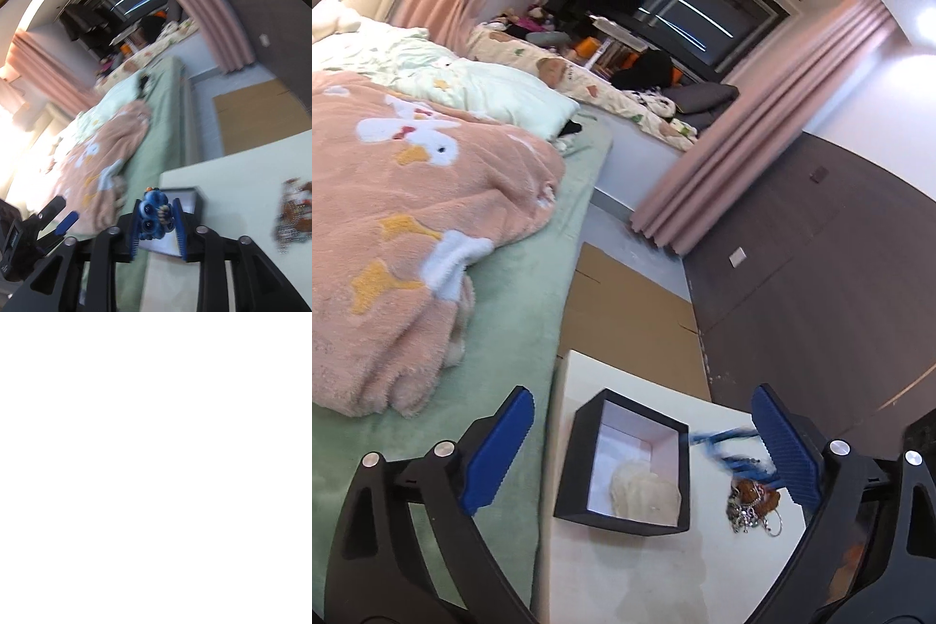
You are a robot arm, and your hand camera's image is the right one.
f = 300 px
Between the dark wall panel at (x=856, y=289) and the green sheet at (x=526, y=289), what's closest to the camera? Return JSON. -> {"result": "green sheet"}
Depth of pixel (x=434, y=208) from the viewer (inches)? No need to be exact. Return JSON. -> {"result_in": 9}
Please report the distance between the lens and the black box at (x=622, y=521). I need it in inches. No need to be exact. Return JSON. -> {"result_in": 7}
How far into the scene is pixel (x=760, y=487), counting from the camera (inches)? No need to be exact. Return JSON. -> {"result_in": 13}
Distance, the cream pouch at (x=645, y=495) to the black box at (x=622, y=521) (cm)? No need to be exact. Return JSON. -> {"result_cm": 8}
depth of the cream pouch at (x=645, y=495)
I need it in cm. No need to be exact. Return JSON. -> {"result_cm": 26}
